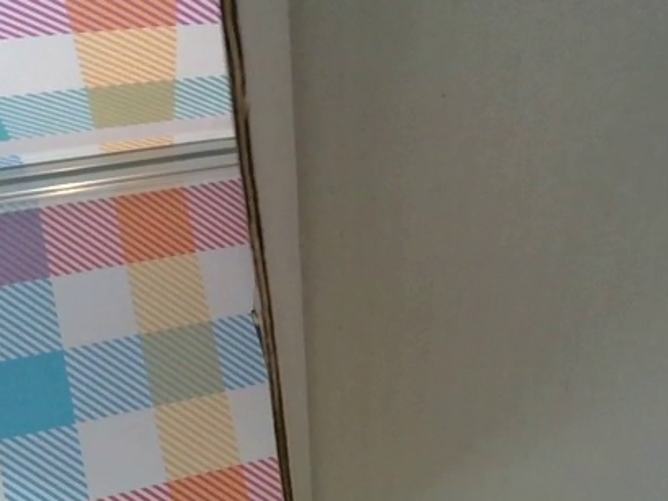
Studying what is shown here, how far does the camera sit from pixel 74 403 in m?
0.704

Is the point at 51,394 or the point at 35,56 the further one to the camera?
the point at 51,394

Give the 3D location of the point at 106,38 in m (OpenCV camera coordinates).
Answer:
(-0.196, -0.183, 0.558)

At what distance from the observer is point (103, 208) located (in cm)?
77.7

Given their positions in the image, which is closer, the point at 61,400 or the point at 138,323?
the point at 61,400

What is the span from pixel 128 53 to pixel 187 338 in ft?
1.089

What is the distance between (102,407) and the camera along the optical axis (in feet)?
2.331

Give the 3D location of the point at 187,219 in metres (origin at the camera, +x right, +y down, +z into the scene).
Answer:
(-0.184, -0.038, 0.799)

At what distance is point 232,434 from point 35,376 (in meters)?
0.237

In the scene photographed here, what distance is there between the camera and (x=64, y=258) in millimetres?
748

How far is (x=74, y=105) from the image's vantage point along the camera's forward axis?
2.115 feet

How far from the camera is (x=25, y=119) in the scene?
648 mm

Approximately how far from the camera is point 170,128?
74.3cm

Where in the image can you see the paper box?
(562, 242)

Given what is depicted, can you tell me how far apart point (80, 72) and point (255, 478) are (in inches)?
18.72

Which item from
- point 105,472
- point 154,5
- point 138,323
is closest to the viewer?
point 154,5

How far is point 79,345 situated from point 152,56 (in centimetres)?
34.0

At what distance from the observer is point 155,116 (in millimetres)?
707
